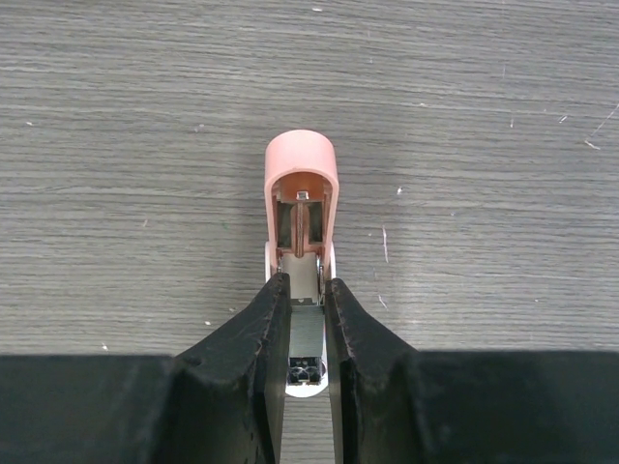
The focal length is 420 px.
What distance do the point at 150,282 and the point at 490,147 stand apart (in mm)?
165

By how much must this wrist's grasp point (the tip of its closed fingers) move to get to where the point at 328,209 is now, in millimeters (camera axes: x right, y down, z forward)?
(7, -27, -20)

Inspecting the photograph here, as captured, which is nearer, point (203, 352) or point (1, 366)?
point (1, 366)

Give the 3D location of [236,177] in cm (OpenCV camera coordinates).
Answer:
(-3.2, -2.4, 18.5)

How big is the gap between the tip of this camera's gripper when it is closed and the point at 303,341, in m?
0.025

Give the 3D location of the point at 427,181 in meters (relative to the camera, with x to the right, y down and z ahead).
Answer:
(0.054, -0.023, 0.190)

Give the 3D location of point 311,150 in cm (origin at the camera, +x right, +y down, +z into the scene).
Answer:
(0.1, -2.3, 11.9)

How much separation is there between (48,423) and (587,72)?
24.3 centimetres

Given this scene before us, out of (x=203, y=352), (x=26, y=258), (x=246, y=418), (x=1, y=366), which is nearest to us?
(x=1, y=366)

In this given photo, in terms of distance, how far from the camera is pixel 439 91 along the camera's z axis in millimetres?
192

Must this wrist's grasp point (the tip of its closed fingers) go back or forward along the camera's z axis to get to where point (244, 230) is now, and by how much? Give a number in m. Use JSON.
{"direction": "forward", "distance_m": 0.035}

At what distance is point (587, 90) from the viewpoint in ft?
0.644

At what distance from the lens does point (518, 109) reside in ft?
0.636

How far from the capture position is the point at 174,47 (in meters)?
0.186

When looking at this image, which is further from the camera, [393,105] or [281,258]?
[393,105]

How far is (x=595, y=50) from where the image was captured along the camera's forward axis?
0.647 feet

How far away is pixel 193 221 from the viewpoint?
0.183 m

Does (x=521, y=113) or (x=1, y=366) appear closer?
(x=1, y=366)

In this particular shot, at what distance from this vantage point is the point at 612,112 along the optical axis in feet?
0.644

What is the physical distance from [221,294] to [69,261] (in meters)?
0.066

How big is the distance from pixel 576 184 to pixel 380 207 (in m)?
0.095

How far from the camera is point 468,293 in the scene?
18.8 centimetres

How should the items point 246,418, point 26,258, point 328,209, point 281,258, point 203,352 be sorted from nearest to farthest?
point 246,418 < point 203,352 < point 328,209 < point 281,258 < point 26,258

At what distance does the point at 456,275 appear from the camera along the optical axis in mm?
188

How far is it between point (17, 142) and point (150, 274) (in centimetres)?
8.1

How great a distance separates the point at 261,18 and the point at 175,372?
187 millimetres

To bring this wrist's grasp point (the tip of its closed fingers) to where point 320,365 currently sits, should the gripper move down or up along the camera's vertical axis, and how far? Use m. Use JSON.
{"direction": "down", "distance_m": 0.033}
